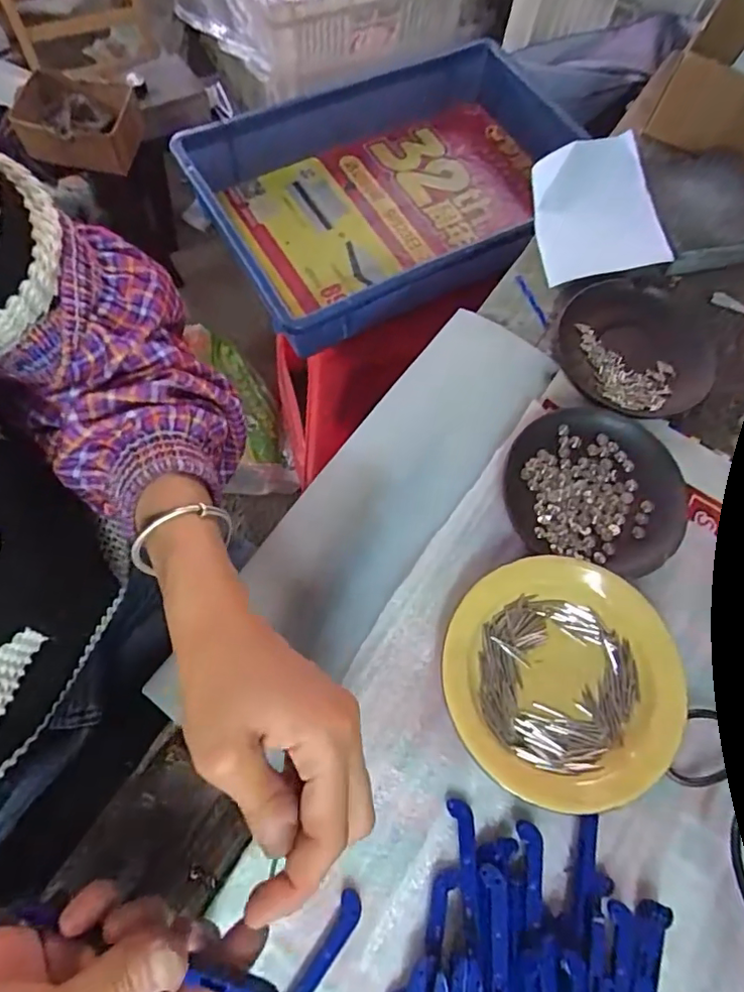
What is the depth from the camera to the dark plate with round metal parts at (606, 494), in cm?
37.4
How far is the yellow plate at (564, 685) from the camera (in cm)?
32.5
